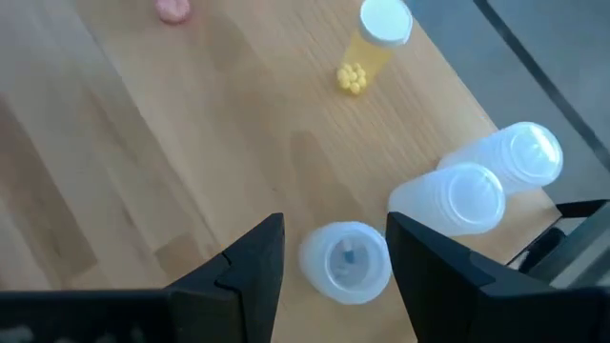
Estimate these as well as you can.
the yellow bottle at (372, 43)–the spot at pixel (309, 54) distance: 2.6 inches.
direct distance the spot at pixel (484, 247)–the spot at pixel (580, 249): 1.8 inches.
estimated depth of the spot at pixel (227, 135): 7.3 inches.
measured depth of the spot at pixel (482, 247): 7.6 inches.
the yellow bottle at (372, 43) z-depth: 5.8 inches.
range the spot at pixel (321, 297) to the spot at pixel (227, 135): 4.3 inches.
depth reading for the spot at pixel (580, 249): 6.5 inches.
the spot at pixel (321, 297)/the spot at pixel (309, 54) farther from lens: The spot at pixel (309, 54).
